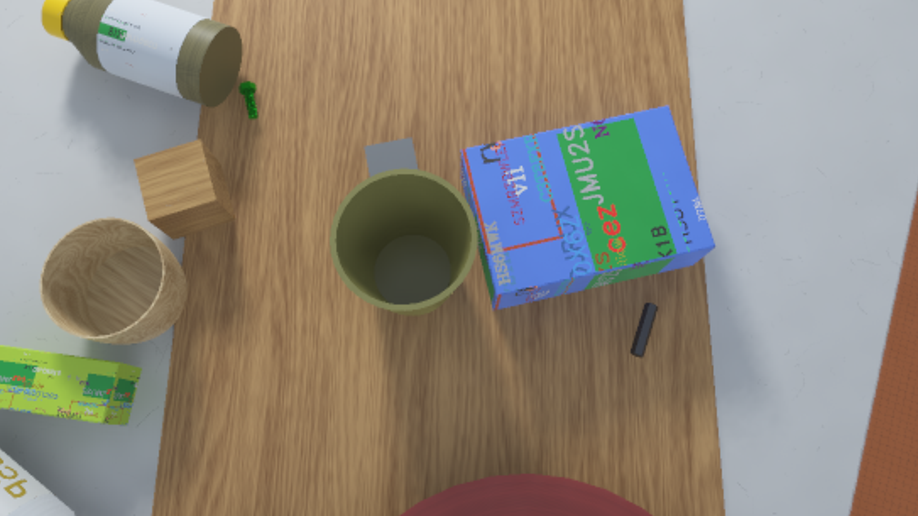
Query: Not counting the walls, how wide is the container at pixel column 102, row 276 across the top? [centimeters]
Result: 6
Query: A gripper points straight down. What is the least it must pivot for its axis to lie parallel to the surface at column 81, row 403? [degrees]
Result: 90
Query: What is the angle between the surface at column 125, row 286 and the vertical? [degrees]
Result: 90
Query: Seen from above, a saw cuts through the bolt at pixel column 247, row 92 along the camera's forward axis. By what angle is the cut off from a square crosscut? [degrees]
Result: 75
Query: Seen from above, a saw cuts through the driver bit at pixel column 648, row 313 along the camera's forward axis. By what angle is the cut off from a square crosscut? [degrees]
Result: 70
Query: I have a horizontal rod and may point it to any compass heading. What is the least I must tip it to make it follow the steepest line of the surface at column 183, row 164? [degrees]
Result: 0
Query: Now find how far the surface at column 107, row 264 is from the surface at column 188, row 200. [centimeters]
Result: 7
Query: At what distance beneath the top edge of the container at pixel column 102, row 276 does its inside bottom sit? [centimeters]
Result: 4
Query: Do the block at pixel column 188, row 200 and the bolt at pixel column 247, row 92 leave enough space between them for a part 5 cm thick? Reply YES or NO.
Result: NO.
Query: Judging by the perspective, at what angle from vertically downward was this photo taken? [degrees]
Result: 14
